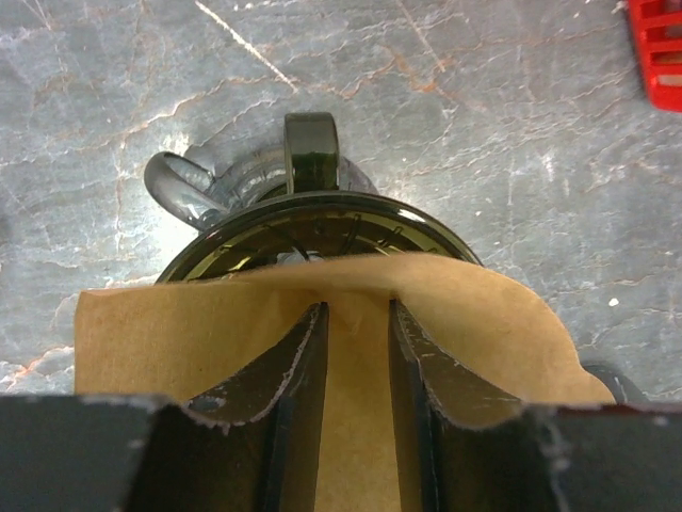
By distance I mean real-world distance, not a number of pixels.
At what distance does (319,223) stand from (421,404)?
0.064 meters

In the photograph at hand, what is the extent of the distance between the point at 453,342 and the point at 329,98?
18.5cm

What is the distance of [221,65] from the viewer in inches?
10.15

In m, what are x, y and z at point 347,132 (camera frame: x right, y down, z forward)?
(0.004, -0.074, 0.277)

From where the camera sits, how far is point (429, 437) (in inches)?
2.52

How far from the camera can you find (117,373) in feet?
0.378

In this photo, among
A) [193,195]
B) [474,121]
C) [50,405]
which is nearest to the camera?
[50,405]

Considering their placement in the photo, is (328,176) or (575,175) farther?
(575,175)

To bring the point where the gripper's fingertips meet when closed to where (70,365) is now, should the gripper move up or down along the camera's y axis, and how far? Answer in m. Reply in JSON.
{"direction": "down", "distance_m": 0.049}

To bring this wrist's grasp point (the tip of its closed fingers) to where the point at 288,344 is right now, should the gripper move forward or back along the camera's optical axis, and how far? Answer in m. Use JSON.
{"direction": "back", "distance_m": 0.042}

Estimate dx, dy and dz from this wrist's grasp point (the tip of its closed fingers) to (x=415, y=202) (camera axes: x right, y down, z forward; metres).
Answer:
(0.042, -0.054, 0.146)

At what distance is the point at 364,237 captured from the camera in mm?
134

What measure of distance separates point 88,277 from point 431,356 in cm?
24.9

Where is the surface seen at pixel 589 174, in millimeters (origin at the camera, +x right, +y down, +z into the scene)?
(171, -56, 306)

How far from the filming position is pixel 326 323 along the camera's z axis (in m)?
0.128

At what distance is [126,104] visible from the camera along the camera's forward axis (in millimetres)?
257

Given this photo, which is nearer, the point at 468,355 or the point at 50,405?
the point at 50,405

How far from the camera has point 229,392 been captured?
80 millimetres

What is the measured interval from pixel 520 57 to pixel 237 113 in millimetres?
176

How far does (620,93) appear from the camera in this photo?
29.4 centimetres

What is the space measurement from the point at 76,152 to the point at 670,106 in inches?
13.84

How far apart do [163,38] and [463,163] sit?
18.7 cm

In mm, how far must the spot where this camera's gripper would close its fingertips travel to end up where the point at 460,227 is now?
176

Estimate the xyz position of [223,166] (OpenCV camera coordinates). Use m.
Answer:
(-0.069, -0.052, 0.273)

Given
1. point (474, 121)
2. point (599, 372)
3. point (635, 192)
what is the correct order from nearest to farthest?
point (474, 121) < point (635, 192) < point (599, 372)

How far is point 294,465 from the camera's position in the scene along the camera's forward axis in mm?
72

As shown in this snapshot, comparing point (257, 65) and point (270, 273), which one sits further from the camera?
point (257, 65)
